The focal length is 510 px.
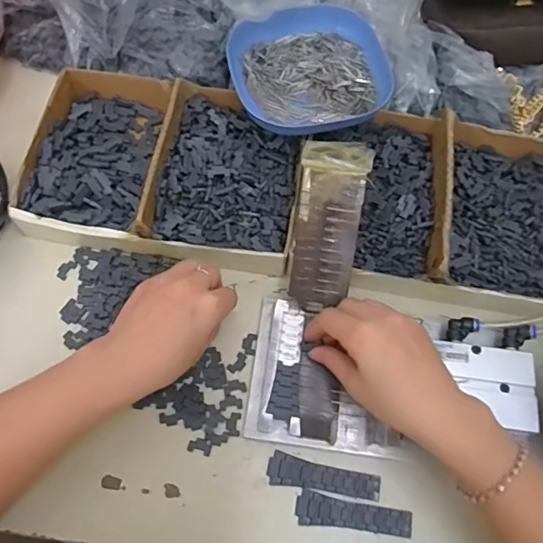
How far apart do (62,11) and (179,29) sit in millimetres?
119

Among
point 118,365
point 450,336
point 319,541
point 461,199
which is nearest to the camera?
point 118,365

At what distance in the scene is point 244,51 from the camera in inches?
19.18

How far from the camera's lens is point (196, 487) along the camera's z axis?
15.24 inches

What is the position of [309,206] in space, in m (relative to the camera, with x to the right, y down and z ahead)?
(0.030, -0.052, 0.409)

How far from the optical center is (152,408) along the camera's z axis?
16.08 inches

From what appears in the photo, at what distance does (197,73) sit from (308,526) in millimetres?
406

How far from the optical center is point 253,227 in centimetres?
43.6

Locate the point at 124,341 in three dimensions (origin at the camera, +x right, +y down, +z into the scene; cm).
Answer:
(-9.8, 4.7, 34.1)

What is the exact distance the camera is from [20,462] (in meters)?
0.321

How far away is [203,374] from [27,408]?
0.138 m

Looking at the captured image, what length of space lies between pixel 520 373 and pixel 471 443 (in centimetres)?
11.2

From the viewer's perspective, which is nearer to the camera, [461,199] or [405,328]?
[405,328]

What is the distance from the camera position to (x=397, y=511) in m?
0.383

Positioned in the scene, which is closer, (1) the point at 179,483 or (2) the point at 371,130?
(1) the point at 179,483

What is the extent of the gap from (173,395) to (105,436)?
0.197 feet

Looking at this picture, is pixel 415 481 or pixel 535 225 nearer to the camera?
pixel 415 481

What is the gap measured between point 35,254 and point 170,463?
0.724 feet

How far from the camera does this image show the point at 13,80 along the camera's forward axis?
53.1 centimetres

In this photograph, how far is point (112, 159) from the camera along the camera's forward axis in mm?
476

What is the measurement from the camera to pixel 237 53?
0.481m

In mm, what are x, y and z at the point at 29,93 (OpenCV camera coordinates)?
(-253, -186, 534)

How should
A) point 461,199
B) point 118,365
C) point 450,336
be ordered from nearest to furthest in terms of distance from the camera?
point 118,365, point 450,336, point 461,199
